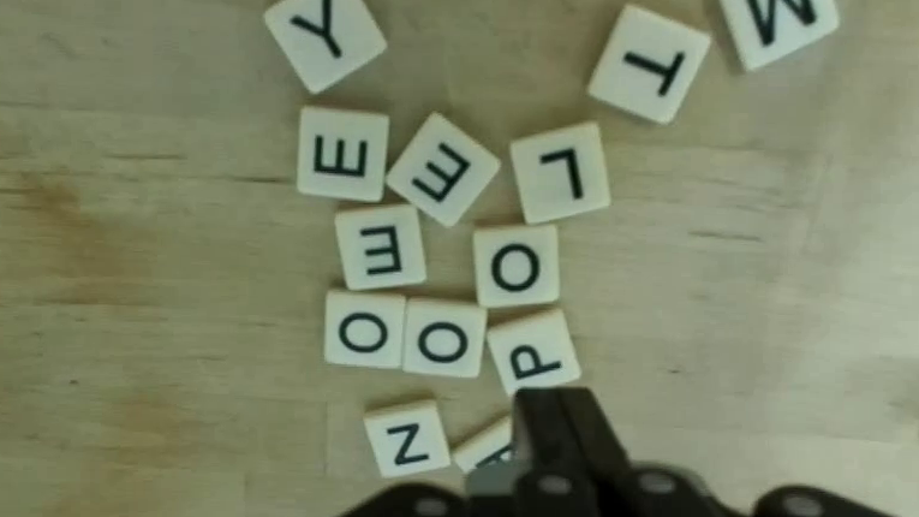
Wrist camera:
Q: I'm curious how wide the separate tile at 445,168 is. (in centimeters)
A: Around 1.8 centimeters, I'd say.
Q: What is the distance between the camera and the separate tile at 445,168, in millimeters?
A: It's 189 millimeters away.
